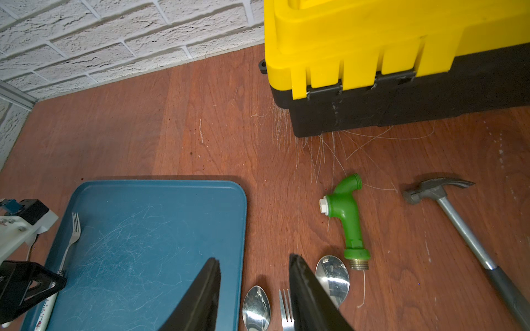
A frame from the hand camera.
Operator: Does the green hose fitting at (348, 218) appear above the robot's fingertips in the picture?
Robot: yes
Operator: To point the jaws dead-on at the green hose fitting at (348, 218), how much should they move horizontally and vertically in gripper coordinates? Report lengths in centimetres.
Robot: 10.7 right and 6.3 down
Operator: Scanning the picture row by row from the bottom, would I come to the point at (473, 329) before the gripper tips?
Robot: yes
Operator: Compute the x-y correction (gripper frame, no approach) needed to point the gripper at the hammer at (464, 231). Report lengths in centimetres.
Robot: 21.9 right and 6.0 down
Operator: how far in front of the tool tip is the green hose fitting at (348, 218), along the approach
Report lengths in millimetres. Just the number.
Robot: 106
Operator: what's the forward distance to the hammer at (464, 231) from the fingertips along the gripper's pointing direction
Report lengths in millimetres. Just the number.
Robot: 85
